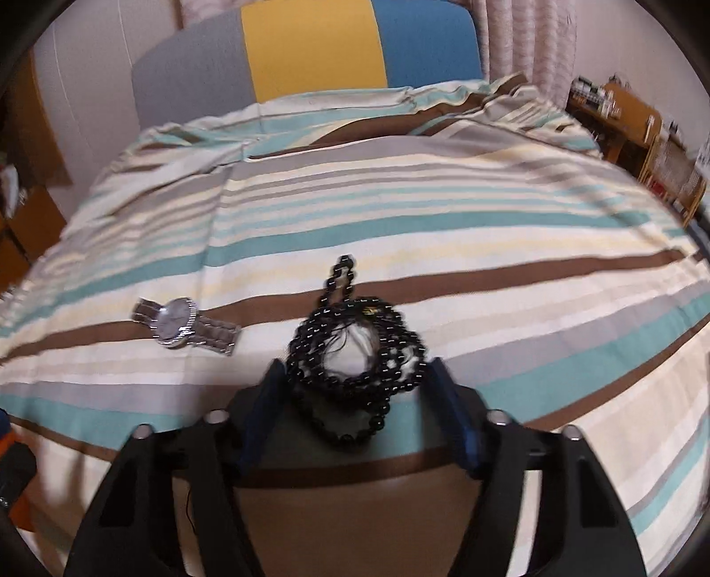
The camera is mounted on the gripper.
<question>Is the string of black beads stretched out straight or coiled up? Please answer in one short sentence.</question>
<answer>The string of black beads is coiled up.</answer>
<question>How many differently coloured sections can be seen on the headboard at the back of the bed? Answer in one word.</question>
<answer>Three</answer>
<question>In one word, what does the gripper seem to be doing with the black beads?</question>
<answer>Grasping</answer>
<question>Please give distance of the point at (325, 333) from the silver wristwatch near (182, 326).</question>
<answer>It comes to 8.4cm.</answer>
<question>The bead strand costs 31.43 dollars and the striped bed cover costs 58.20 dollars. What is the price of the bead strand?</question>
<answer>31.43 dollars</answer>
